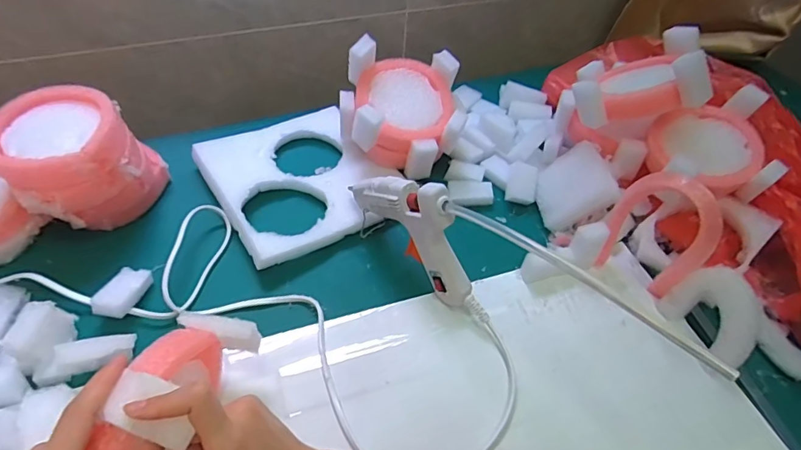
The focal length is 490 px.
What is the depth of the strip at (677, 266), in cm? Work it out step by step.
Opposite edges: (705, 185), (649, 291)
Real span ≈ 10.0 cm
Apparent span = √((705 - 649)² + (291 - 185)²) = 120 px
Distance = focal length × real span / apparent span = 490 × 10.0 / 120 = 40.8 cm
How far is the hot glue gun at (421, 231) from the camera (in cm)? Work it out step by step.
Opposite edges: (356, 183), (462, 304)
Real span ≈ 13.8 cm
Apparent span = √((462 - 356)² + (304 - 183)²) = 161 px
Distance = focal length × real span / apparent span = 490 × 13.8 / 161 = 42.0 cm
